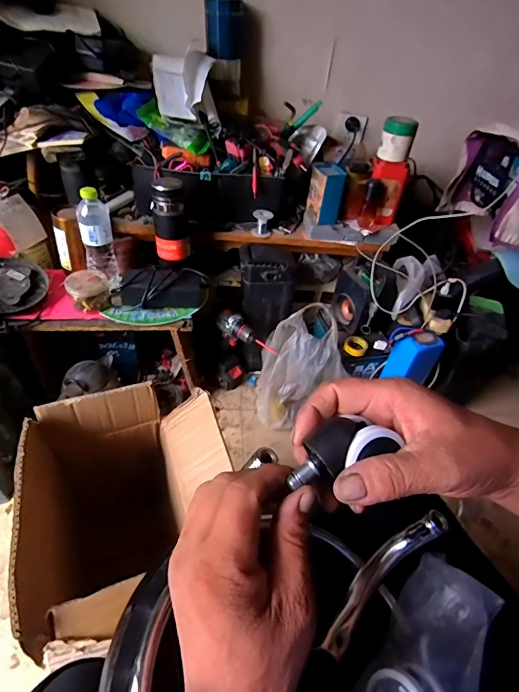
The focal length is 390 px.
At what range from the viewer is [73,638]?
39.6 cm

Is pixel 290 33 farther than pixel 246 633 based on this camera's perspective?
Yes

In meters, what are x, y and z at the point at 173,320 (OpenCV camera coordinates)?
(-0.193, -0.056, 0.875)

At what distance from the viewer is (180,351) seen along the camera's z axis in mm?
927

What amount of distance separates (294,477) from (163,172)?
874mm

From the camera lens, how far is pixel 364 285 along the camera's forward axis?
3.127 ft

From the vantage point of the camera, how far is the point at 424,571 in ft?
1.250

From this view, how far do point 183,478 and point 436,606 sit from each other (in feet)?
1.149

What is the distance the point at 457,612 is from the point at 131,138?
104.5cm

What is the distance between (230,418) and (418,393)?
2.662 ft

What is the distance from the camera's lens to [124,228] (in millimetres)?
977

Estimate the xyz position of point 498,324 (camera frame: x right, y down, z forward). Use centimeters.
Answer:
(60.1, -5.5, 98.7)

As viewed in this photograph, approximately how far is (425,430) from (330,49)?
1128 mm

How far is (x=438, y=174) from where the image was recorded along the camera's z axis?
1588mm

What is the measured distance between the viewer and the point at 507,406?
3.999ft

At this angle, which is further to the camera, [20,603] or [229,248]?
[229,248]

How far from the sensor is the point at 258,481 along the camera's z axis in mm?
237

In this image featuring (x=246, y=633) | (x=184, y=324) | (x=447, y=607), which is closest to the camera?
(x=246, y=633)

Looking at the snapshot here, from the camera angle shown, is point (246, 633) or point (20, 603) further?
point (20, 603)

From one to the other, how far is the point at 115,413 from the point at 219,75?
0.889 meters

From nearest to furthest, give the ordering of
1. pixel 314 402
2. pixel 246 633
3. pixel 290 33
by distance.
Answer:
1. pixel 246 633
2. pixel 314 402
3. pixel 290 33

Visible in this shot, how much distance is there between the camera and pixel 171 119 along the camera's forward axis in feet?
3.057

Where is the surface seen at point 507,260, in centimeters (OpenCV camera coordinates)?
(67.2, -23.2, 106.4)
